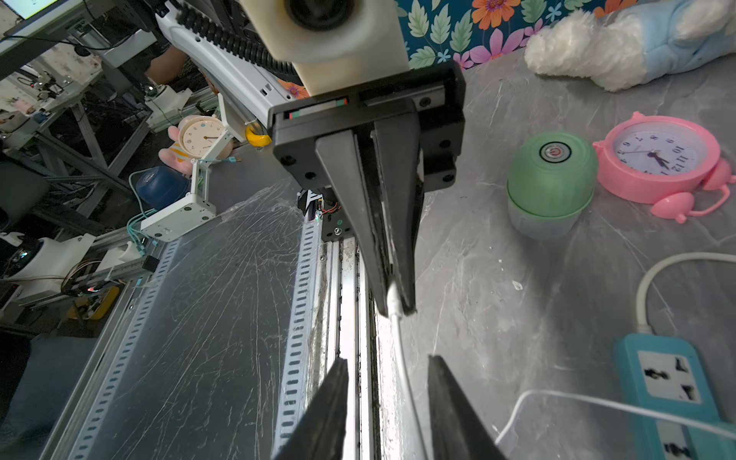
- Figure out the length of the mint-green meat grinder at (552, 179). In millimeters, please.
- 125 millimeters
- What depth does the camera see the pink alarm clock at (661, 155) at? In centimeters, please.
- 31.5 centimeters
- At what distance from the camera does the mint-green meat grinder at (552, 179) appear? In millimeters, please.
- 264 millimeters
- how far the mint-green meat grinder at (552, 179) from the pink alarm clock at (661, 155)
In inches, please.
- 7.1 inches
